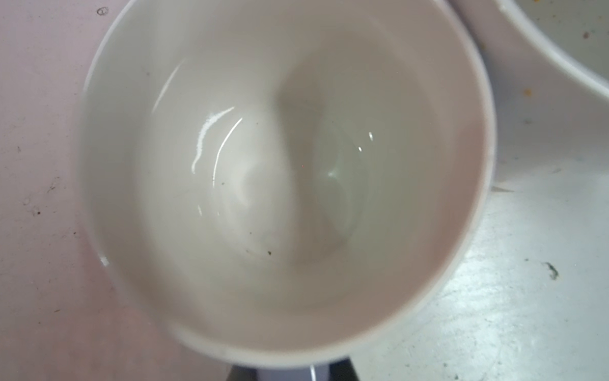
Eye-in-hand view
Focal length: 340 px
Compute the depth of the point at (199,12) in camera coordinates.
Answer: ~3.3 in
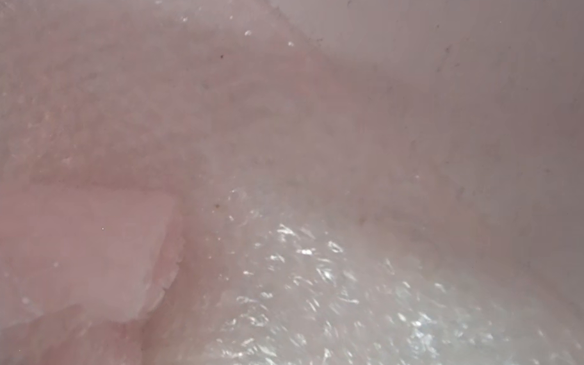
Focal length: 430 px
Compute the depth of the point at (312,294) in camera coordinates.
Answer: ~6.9 in
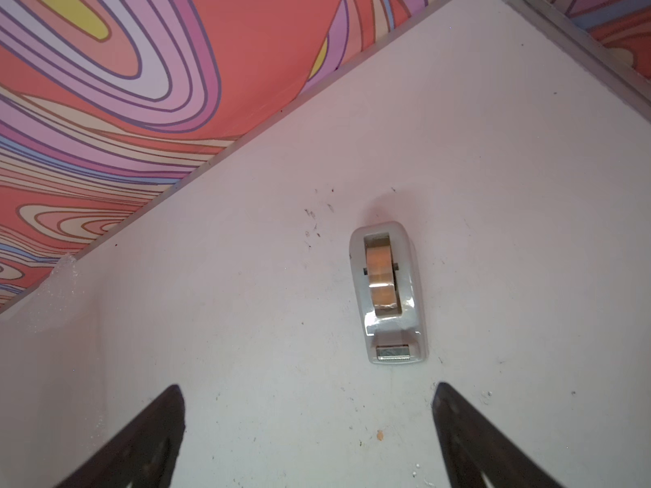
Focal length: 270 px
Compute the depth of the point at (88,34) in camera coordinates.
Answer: ~10.8 in
